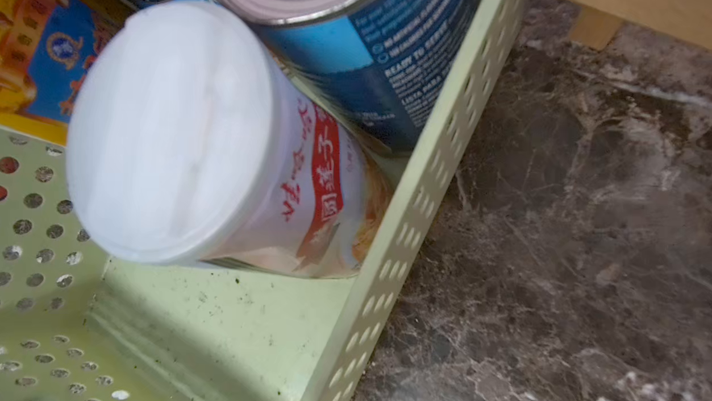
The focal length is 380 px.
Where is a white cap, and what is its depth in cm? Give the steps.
Location: (174, 145)
Endpoints: (158, 5), (183, 261)
Apparent size = √((183 - 158)² + (261 - 5)²) = 257 px
Physical size ≈ 6.3 cm
Depth = focal length × physical size / apparent size = 380 × 6.3 / 257 = 9.3 cm
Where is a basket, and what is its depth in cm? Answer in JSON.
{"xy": [162, 353], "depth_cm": 24.1}
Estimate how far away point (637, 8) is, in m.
0.14
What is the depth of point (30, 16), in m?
0.12
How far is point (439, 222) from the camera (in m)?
0.20
